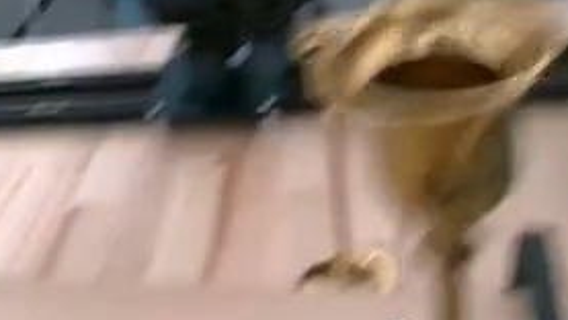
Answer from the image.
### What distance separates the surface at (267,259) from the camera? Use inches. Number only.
19.3

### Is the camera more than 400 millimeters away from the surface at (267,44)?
yes

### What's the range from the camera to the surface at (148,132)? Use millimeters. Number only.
641

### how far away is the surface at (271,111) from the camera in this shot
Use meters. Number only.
0.622

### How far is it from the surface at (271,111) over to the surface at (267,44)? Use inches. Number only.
2.9

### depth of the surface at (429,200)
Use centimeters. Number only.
10.5

